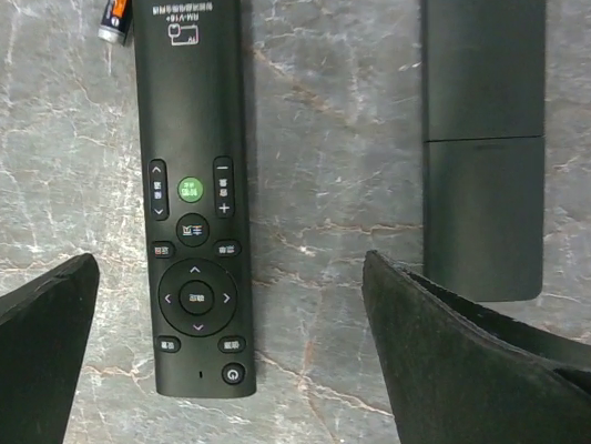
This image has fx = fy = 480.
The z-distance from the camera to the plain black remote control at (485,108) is 16.9cm.
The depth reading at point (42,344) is 10.1cm.
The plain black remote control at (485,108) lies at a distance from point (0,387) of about 16.1cm.
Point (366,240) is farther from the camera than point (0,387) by 10.3cm.
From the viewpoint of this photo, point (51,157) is 18.2cm away.
